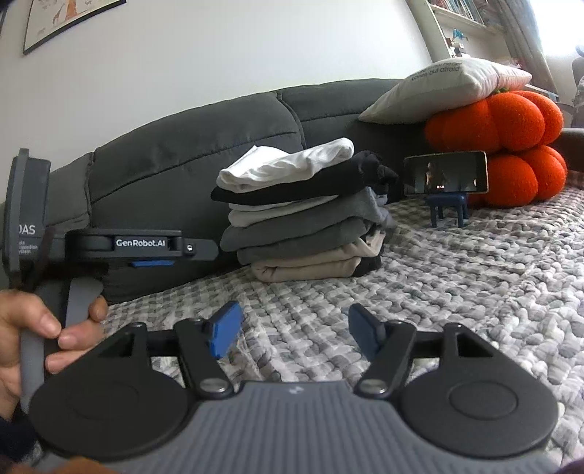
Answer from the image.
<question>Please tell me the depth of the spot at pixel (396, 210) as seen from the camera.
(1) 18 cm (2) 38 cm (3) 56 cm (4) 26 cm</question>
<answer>3</answer>
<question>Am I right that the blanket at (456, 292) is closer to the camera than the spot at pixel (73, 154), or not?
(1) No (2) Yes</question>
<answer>2</answer>
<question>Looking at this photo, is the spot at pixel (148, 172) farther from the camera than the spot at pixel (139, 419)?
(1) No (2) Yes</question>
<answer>2</answer>
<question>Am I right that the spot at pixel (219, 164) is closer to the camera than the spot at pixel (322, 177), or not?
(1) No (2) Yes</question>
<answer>1</answer>
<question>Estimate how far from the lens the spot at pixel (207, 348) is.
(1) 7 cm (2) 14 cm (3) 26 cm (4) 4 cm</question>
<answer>1</answer>
